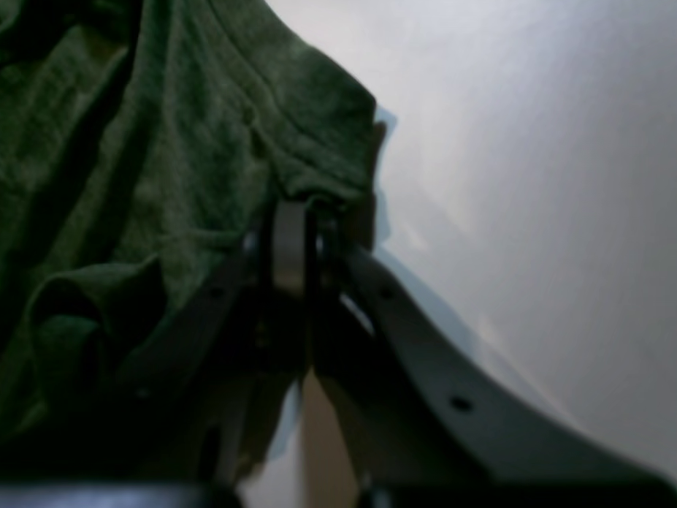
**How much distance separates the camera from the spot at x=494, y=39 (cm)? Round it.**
11 centimeters

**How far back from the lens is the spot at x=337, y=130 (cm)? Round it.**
12 centimeters

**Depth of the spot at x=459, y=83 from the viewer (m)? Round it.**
0.11 meters

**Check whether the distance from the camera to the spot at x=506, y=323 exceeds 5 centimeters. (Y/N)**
Y

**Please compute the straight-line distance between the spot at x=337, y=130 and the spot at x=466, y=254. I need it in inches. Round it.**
2 inches

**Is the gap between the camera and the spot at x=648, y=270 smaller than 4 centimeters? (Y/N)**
N

